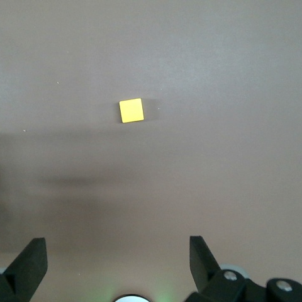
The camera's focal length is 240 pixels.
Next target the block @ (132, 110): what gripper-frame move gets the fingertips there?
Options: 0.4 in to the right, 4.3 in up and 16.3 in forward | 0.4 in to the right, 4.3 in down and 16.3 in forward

0.4 in to the right, 4.3 in up and 16.3 in forward

